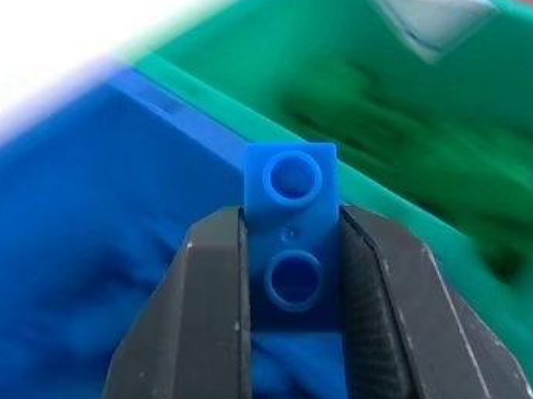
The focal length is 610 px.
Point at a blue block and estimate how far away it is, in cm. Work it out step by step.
Pixel: (289, 178)
Endpoints: (291, 145), (291, 330)
Size in pixels = 330 - 145 = 185 px
Physical size ≈ 2.8 cm
Distance = focal length · physical size / size in pixels = 610 · 2.8 / 185 = 9.2 cm
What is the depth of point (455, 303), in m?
0.066
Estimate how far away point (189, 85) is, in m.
0.226
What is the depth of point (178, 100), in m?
0.219
